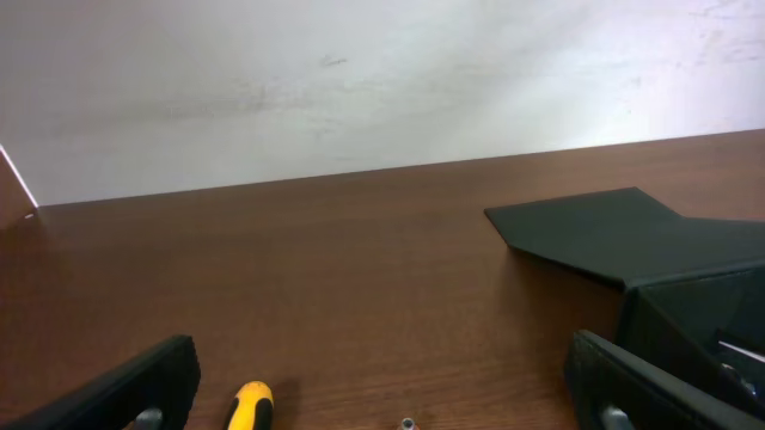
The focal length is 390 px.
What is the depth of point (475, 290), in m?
0.364
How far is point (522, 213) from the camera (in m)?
0.479
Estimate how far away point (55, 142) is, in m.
0.581
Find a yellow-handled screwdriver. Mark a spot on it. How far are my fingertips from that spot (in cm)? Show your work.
Where the fingertips would meet: at (380, 353), depth ≈ 9.5 cm
Yellow-handled screwdriver: at (248, 399), depth ≈ 24.6 cm
Ahead = object depth - fingertip depth = 24.6 - 9.5 = 15.1 cm
Right of the fingertips ≈ -8.6 cm
Down from the fingertips ≈ 8.3 cm
Straight-line distance = √(ahead² + right² + down²) = √(15.1² + (-8.6)² + 8.3²) = 19.3 cm
